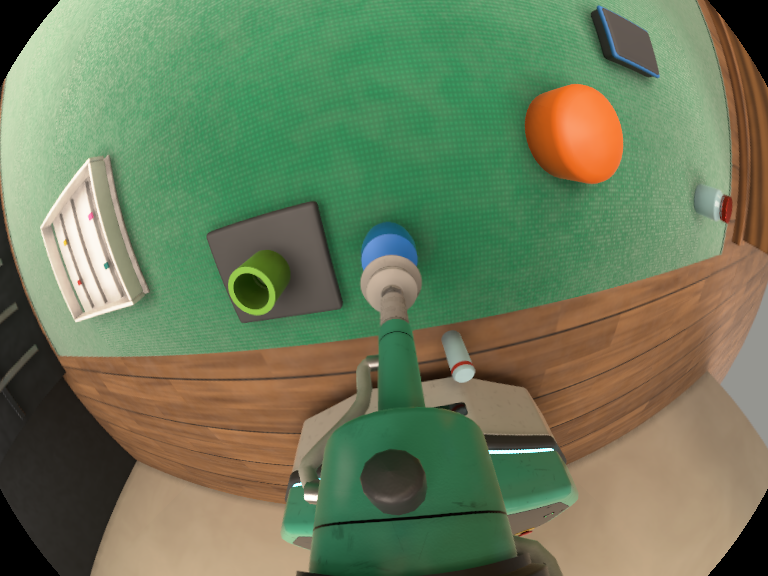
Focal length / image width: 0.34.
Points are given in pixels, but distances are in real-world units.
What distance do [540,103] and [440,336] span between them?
34.2 centimetres

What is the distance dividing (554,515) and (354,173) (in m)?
0.654

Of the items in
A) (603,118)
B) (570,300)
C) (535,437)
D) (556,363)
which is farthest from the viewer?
(556,363)

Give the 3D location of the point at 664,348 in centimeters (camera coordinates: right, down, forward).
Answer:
(85.6, 18.5, 44.7)

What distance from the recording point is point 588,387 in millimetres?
470

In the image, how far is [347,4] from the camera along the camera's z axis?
0.563ft

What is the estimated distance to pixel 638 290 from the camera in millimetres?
352

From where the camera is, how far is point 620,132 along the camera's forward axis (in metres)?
0.171

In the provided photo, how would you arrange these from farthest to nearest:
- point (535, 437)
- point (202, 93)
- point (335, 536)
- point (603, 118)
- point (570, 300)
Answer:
point (570, 300)
point (535, 437)
point (202, 93)
point (603, 118)
point (335, 536)

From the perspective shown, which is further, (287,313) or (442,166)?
(287,313)

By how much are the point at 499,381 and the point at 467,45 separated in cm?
52.3

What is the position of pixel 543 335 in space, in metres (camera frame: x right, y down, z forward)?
(0.274, 0.081, 0.386)

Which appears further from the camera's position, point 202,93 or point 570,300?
point 570,300

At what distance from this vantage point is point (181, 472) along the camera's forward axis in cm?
76.9

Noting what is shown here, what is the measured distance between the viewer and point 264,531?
65.9 cm

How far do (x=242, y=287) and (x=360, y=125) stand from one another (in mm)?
226

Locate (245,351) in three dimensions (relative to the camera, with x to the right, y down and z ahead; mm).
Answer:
(-233, 107, 389)

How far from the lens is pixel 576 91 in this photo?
16.3cm

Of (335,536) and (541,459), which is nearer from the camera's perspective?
(335,536)

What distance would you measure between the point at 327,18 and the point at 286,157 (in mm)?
186

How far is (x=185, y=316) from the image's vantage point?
35.4 cm

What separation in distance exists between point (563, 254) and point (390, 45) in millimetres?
356

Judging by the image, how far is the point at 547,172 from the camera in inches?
10.47
